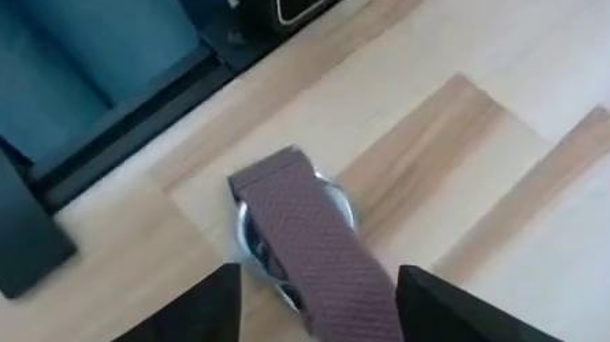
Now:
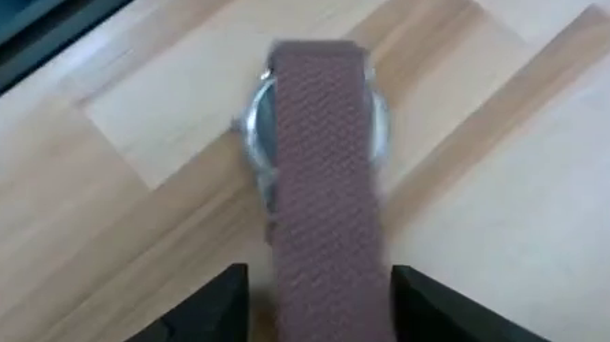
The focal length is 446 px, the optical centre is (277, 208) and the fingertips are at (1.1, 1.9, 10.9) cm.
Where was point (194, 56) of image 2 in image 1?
[262, 148]
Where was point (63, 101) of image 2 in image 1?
[151, 188]
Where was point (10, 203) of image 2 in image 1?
[109, 274]
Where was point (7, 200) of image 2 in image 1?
[106, 272]
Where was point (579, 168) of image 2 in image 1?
[592, 252]
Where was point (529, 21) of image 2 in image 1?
[546, 117]
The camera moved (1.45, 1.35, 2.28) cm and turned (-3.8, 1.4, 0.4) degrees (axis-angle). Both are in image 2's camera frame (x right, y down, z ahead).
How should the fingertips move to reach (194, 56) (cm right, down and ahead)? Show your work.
Match in image 1: (262, 148)
Lens distortion: small
Without the rotation = (262, 148) rotated by (3.8, -1.4, -0.4) degrees = (250, 118)
Disparity in y = 118 - 56 = 62 px
Pixels from centre = 118 - 208 = -90 px
Depth = (focal length * move down - pixels from centre * move ahead) / disparity = (446 * 1.35 - (-90) * 2.28) / 62 = (602.1 - (-205.2)) / 62 = 807.3 / 62 = 13.0 cm
Right of the camera = (x - centre x) * depth / focal length = (194 - 277) * 13.0 / 446 = -2.4 cm
Down from the camera = (y - centre y) * depth / focal length = (56 - 208) * 13.0 / 446 = -4.4 cm
Offset = (right, down, depth) - fingertips = (-2.4, -4.4, 13.0) - (1.1, 1.9, 10.9) = (-3.5, -6.3, 2.1) cm
Is that point where the fingertips would close? no
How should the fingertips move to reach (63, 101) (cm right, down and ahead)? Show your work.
Match in image 1: (151, 188)
Lens distortion: small
Without the rotation = (151, 188) rotated by (3.8, -1.4, -0.4) degrees = (138, 159)
Disparity in x = 138 - 63 = 75 px
Pixels from centre = 138 - 277 = -139 px
Depth = (focal length * move right - pixels from centre * move ahead) / disparity = (446 * 1.45 - (-139) * 2.28) / 75 = (646.7 - (-316.92)) / 75 = 963.62 / 75 = 12.8 cm
Right of the camera = (x - centre x) * depth / focal length = (63 - 277) * 12.8 / 446 = -6.1 cm
Down from the camera = (y - centre y) * depth / focal length = (101 - 208) * 12.8 / 446 = -3.1 cm
Offset = (right, down, depth) - fingertips = (-6.1, -3.1, 12.8) - (1.1, 1.9, 10.9) = (-7.2, -5.0, 1.9) cm
Is that point where the fingertips would close? no
